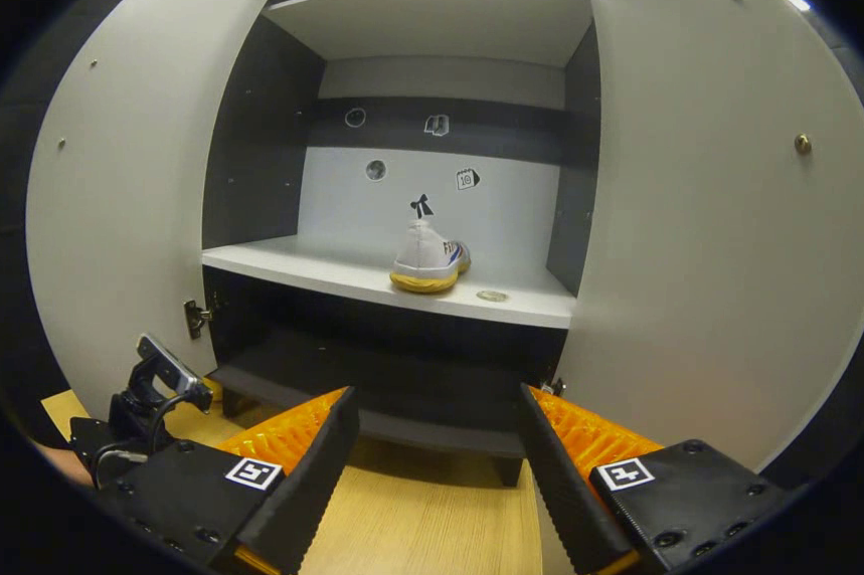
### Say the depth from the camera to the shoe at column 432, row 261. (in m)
~0.304 m

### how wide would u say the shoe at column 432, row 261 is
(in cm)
~6.6 cm

